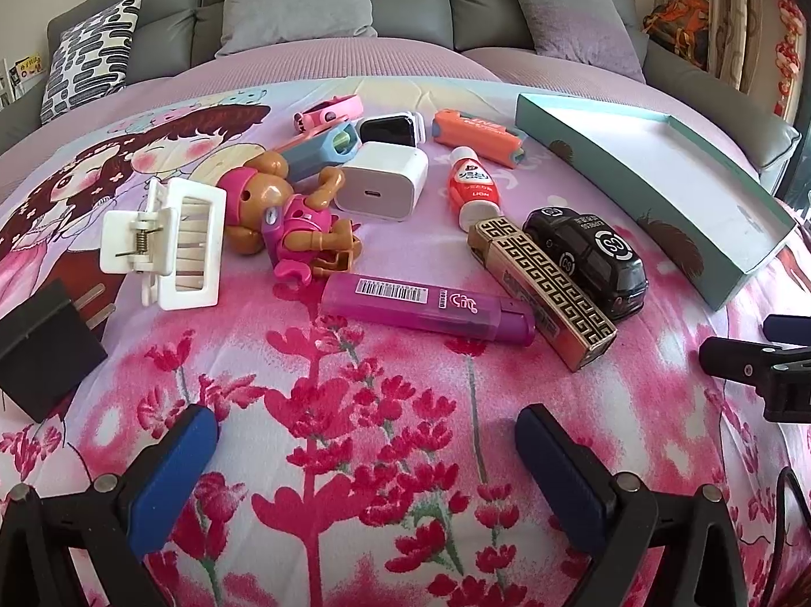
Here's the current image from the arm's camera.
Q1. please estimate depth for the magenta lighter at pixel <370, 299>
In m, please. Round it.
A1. 0.13 meters

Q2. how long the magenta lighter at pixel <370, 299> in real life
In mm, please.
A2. 80 millimeters

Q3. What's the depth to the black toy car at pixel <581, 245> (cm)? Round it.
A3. 13 centimeters

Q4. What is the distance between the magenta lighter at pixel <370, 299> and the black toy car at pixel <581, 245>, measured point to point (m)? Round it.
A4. 0.09 meters

